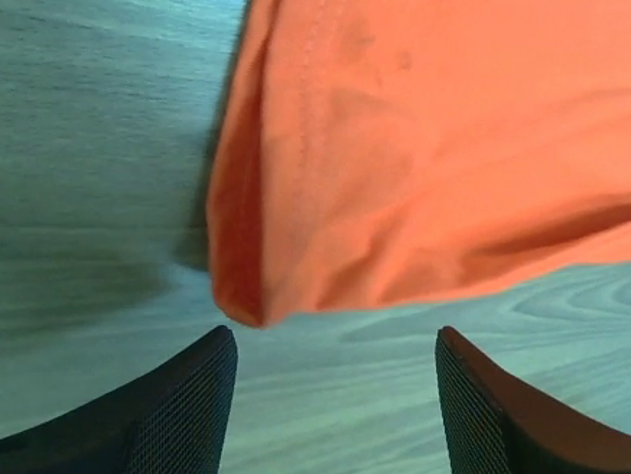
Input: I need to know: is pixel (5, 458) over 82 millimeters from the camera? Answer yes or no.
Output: No.
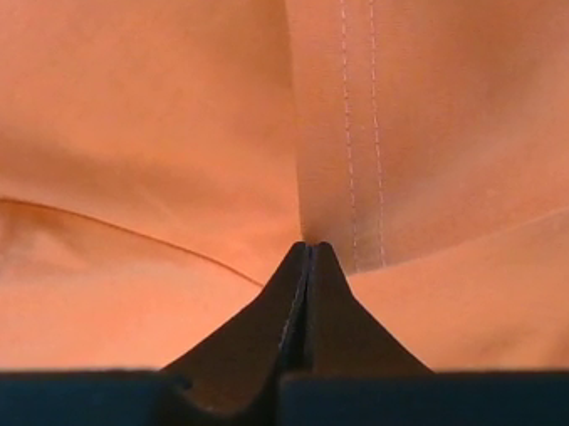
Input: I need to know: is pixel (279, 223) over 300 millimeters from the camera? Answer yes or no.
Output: No.
